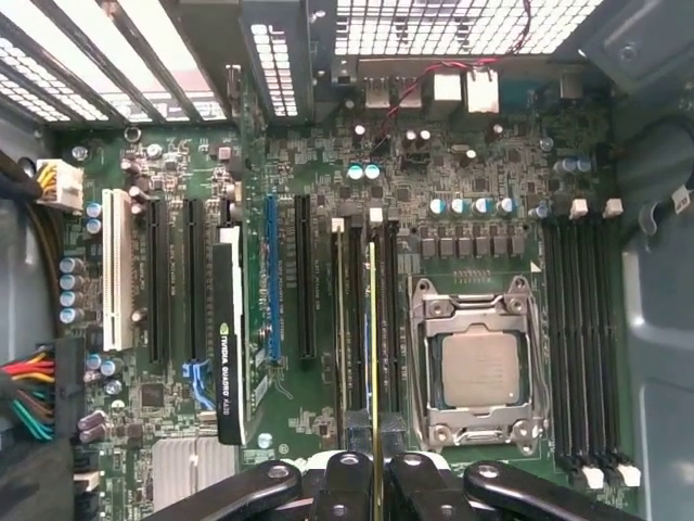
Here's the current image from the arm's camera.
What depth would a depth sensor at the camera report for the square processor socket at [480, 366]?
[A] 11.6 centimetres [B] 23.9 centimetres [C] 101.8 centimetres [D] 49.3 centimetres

[B]

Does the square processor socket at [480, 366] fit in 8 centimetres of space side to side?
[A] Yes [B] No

[A]

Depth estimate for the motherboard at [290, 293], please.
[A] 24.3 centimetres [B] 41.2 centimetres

[A]

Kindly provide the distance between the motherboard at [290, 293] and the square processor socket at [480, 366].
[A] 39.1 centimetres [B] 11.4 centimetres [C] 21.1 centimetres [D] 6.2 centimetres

[B]

